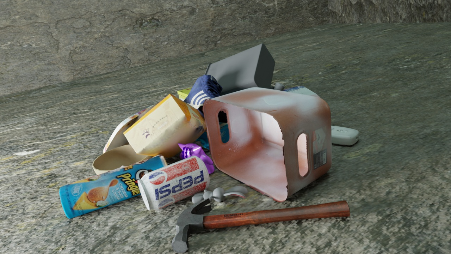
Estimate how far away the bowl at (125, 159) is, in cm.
84.0
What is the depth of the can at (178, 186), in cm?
68.2
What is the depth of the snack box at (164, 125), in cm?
80.3
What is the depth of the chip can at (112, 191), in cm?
72.1
